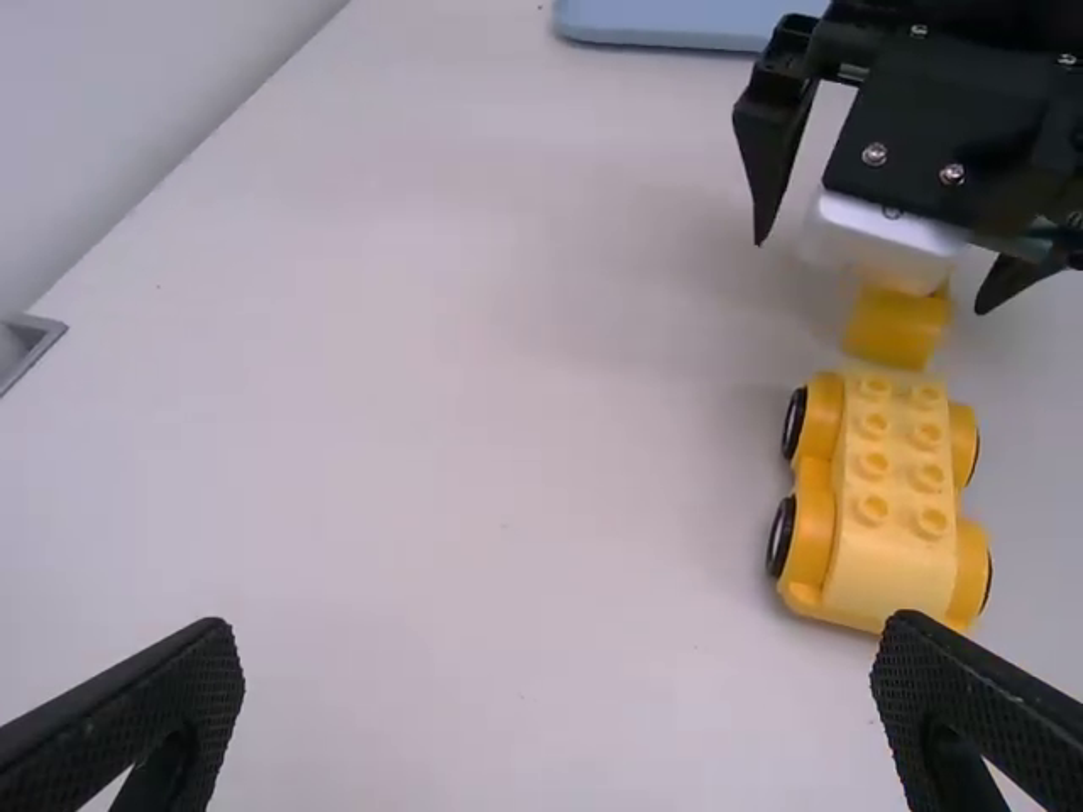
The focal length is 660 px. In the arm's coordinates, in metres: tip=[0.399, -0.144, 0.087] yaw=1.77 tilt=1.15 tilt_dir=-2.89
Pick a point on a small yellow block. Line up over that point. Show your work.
Small yellow block: at (897, 327)
Spot straight below the gripper: (608, 800)
Gap right in the image ≈ 0.127 m
Gap up in the image ≈ 0.163 m
Image right, in the arm's axes = (cos(yaw), sin(yaw)) = (cos(1.77), sin(1.77)) = (-0.198, 0.980)
Image up, in the arm's axes = (-sin(yaw), cos(yaw)) = (-0.980, -0.198)
Move = gap right × image right + gap up × image up = 0.127 × (-0.198, 0.980) + 0.163 × (-0.980, -0.198) = (-0.185, 0.092) m
New position = tip + move = (0.399, -0.144) + (-0.185, 0.092) = (0.214, -0.052) m
Distance to move = √((-0.185)² + 0.092²) = 0.207 m
Already lined up (within 0.02 m)? 0.207 ≥ 0.02, so no
